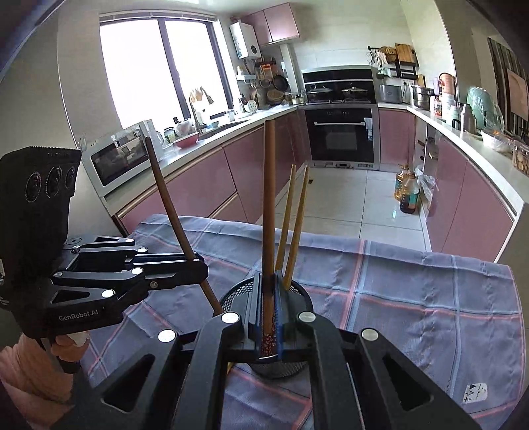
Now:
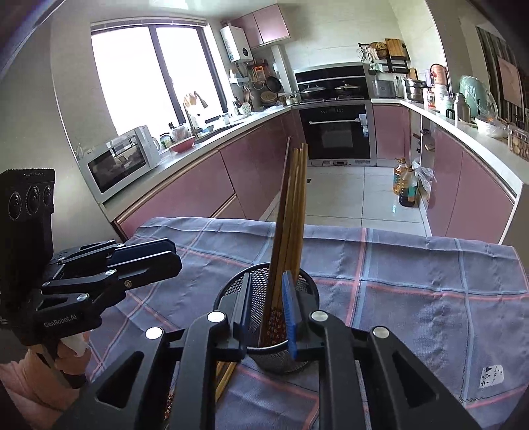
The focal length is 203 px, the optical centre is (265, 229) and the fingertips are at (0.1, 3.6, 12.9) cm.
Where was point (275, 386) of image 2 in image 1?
[267, 390]
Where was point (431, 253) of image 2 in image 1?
[426, 269]
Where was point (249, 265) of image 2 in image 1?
[249, 270]
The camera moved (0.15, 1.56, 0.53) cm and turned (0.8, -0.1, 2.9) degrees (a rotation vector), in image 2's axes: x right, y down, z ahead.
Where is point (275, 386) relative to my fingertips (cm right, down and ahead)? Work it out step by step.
Same point in image 1: (267, 390)
Lens distortion: too large to triangulate
Estimated depth ≈ 16.8 cm
Right of the camera ≈ 1.0 cm
Down from the camera ≈ 16.8 cm
Offset = (right, down, depth) - fingertips = (1.0, 16.8, 16.8) - (0.1, 3.6, 12.9) = (0.9, 13.2, 3.9) cm
Between the fingers? no
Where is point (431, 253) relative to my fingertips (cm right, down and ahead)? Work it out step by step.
Same point in image 1: (426, 269)
Lens distortion: too large to triangulate
Estimated depth ≈ 22.5 cm
Right of the camera ≈ 24.5 cm
Down from the camera ≈ 3.6 cm
Offset = (right, down, depth) - fingertips = (24.5, 3.6, 22.5) - (0.1, 3.6, 12.9) = (24.4, 0.0, 9.6) cm
Between the fingers? no
